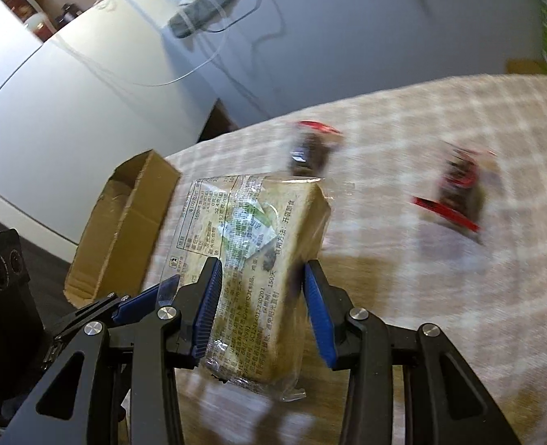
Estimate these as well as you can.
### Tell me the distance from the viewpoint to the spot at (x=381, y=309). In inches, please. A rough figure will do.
6 in.

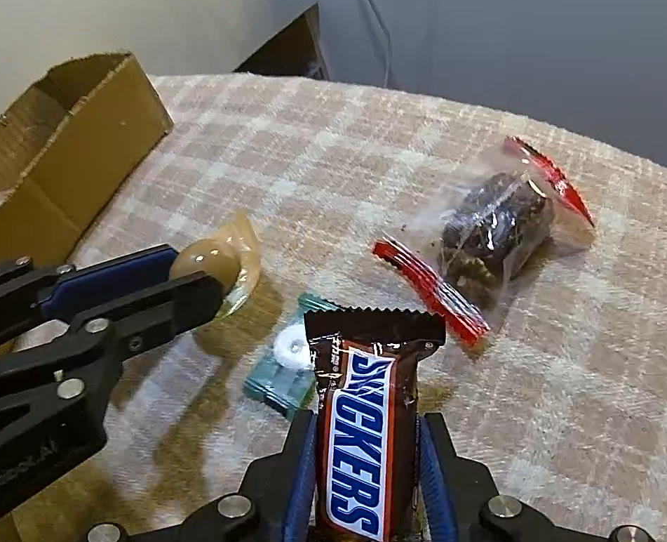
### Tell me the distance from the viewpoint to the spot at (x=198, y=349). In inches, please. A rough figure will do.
7 in.

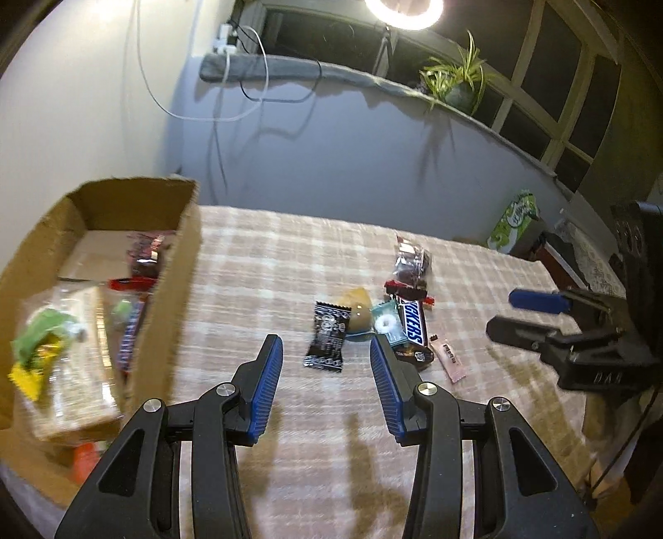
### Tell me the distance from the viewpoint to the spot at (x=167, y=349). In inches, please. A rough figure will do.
6 in.

